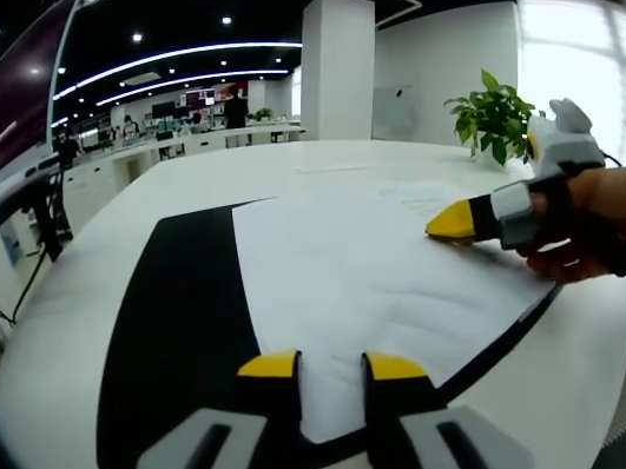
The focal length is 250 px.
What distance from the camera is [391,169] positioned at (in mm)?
535

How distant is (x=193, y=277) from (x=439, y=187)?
0.377 m

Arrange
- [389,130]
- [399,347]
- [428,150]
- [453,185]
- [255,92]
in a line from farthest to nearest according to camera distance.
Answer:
[255,92] → [389,130] → [428,150] → [453,185] → [399,347]

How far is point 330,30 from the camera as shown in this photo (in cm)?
214.2

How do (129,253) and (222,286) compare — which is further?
(129,253)

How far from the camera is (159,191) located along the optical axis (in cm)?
43.7

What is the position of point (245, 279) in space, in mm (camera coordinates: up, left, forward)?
(-34, 52, 183)

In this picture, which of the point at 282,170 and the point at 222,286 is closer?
the point at 222,286

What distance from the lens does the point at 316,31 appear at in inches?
87.28

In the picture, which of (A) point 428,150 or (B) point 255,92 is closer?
(A) point 428,150

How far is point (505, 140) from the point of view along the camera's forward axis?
1.959 feet

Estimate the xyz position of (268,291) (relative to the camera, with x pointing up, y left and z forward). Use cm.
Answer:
(-4.0, 3.2, 17.0)

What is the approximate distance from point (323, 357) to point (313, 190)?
293 millimetres

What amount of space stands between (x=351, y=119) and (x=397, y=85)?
3.352ft

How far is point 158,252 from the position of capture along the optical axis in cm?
22.3

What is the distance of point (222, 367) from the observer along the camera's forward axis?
0.115m

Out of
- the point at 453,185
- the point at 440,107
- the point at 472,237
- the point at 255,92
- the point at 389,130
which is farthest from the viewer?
the point at 255,92

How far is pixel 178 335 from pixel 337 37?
316.5 cm

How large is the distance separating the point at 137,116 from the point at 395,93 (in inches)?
263.89

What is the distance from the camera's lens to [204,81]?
216.76 inches

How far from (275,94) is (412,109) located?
4587 millimetres

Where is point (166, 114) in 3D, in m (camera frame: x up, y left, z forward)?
(2.629, 3.264, 4.319)

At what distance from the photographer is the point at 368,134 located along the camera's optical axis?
2.970 metres
